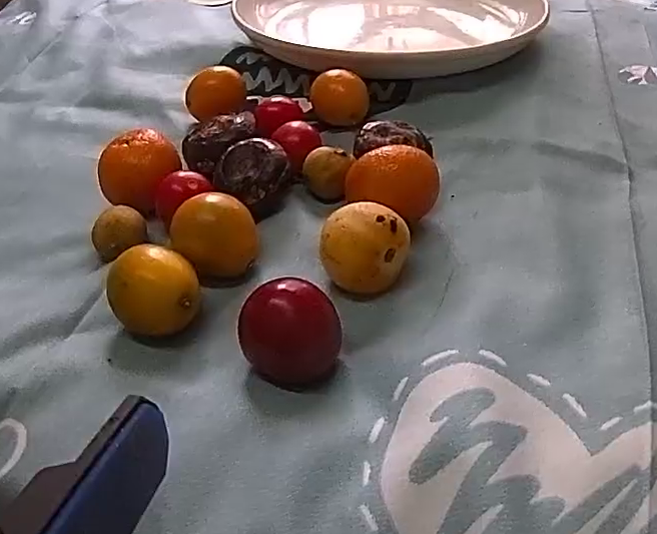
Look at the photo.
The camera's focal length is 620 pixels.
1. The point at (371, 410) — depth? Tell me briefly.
Measured from the camera, the point at (371, 410) is 216 millimeters away.
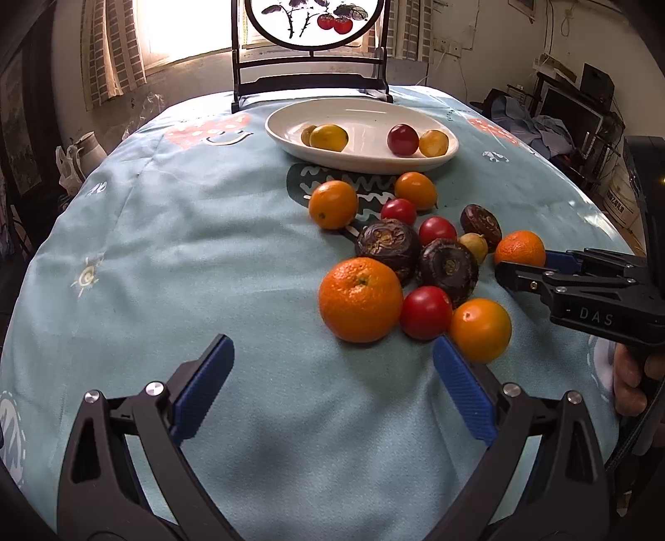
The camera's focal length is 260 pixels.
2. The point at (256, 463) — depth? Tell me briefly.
Measured from the camera, the point at (256, 463) is 90 millimeters away.
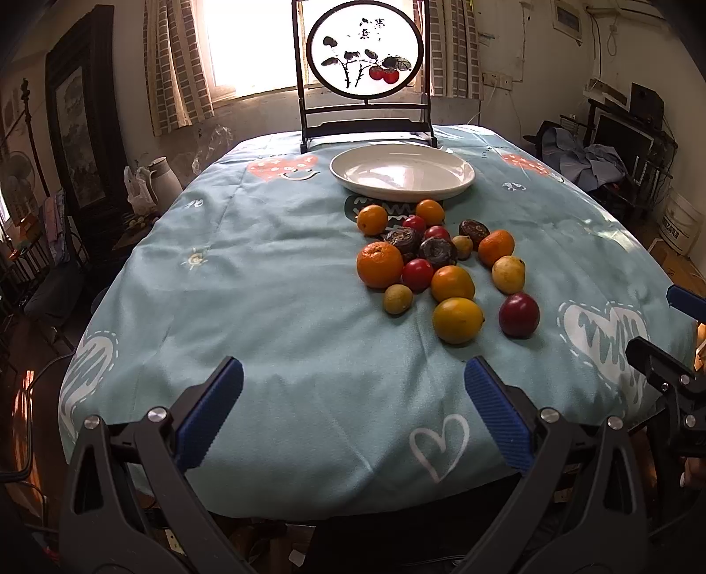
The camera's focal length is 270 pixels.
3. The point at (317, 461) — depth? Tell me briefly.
Measured from the camera, the point at (317, 461) is 142 millimeters away.
